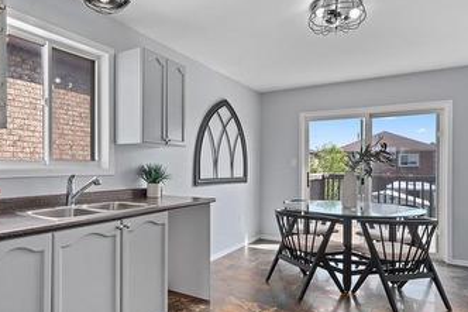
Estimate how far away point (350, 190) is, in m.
3.098
